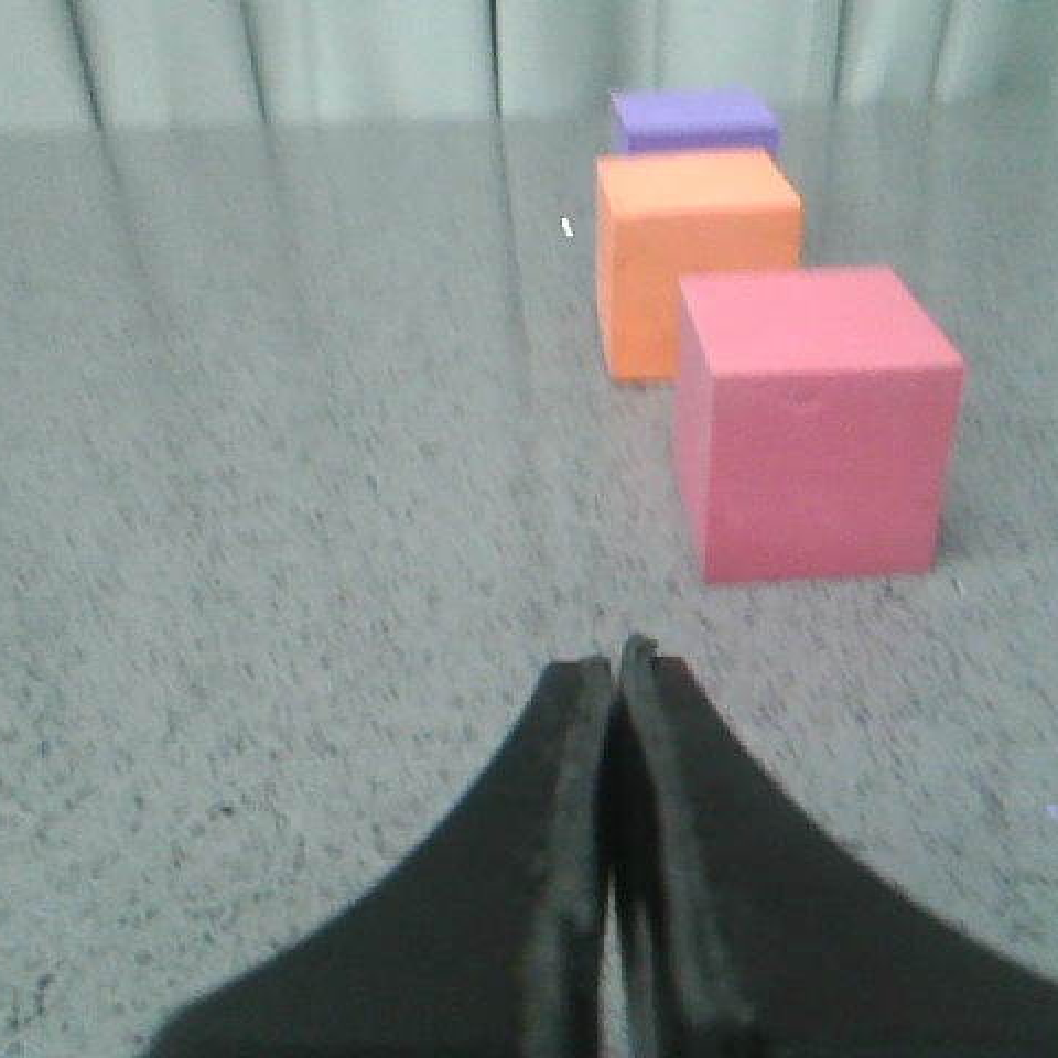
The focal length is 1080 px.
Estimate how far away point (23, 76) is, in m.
0.644
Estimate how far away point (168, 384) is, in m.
0.384
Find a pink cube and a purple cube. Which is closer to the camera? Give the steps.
Pink cube: at (818, 395), depth ~ 25.3 cm
Purple cube: at (730, 115), depth ~ 44.2 cm
Compare the depths: 25.3 < 44.2
Closer: pink cube
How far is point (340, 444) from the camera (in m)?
0.346
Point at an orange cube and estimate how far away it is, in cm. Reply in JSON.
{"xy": [695, 210], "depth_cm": 34.6}
